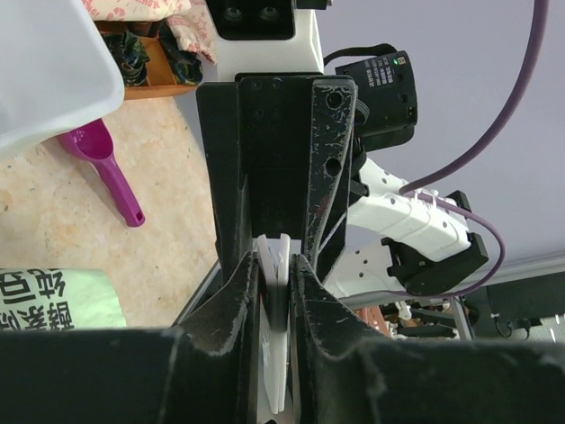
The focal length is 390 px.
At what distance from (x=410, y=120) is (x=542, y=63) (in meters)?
0.542

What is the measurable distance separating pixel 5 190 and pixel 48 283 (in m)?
0.204

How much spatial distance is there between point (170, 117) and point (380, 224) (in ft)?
1.684

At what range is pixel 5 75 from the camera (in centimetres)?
42.9

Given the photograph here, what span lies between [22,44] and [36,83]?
0.133 feet

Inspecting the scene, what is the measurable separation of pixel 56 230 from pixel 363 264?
1.306 ft

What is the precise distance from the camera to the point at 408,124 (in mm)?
289

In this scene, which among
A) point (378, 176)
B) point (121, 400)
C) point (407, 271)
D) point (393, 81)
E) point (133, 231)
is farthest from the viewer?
point (133, 231)

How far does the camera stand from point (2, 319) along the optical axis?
9.56 inches

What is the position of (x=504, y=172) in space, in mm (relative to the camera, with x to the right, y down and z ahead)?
(427, -76, 751)

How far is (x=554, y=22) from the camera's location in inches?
24.79

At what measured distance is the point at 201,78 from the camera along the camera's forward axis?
769 mm

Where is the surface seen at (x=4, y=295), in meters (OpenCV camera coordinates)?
(-0.183, 0.055, 0.250)

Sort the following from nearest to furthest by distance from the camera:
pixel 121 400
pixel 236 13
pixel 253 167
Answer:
pixel 121 400 → pixel 236 13 → pixel 253 167

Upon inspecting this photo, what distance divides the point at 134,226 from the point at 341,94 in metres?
0.460

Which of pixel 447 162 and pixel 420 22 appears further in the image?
pixel 447 162

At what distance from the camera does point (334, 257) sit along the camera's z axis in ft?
0.796

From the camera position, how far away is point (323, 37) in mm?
750

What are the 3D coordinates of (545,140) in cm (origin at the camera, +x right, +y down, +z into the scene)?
(48.0, -13.0, 70.9)

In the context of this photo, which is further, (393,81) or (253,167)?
(393,81)

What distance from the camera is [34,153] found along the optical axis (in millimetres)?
466

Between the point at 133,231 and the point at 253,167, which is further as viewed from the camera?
the point at 133,231

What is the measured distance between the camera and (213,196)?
19.8 centimetres
